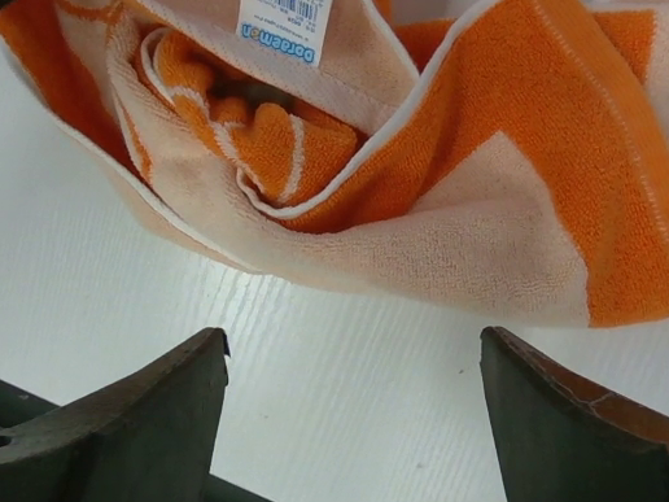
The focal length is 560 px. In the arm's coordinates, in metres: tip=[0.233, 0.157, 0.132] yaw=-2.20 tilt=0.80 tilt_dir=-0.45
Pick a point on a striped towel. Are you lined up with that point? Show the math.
Striped towel: pixel (480, 169)
Going straight down, the gripper lands at: (386, 299)
Offset right in the image: about 0.035 m
Offset up in the image: about 0.052 m
Image right, in the arm's axes = (cos(yaw), sin(yaw)) = (cos(-2.20), sin(-2.20)) = (-0.589, -0.808)
Image up, in the arm's axes = (-sin(yaw), cos(yaw)) = (0.808, -0.589)
Move = offset right * image right + offset up * image up = 0.035 * (-0.589, -0.808) + 0.052 * (0.808, -0.589) = (0.021, -0.059) m
Target = tip + move = (0.233, 0.157) + (0.021, -0.059) = (0.254, 0.098) m
Length of the move = sqrt(0.021^2 + (-0.059)^2) = 0.063 m
Lined up (within 0.02 m)? 0.063 >= 0.02, so no
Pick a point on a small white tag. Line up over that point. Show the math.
Small white tag: pixel (285, 0)
Going straight down, the gripper lands at: (386, 299)
Offset right in the image: about -0.036 m
Offset up in the image: about 0.110 m
Image right, in the arm's axes = (cos(yaw), sin(yaw)) = (cos(-2.20), sin(-2.20)) = (-0.589, -0.808)
Image up, in the arm's axes = (-sin(yaw), cos(yaw)) = (0.808, -0.589)
Move = offset right * image right + offset up * image up = -0.036 * (-0.589, -0.808) + 0.110 * (0.808, -0.589) = (0.110, -0.036) m
Target = tip + move = (0.233, 0.157) + (0.110, -0.036) = (0.343, 0.121) m
Length of the move = sqrt(0.110^2 + (-0.036)^2) = 0.116 m
Lined up already (within 0.02 m)? 0.116 >= 0.02, so no
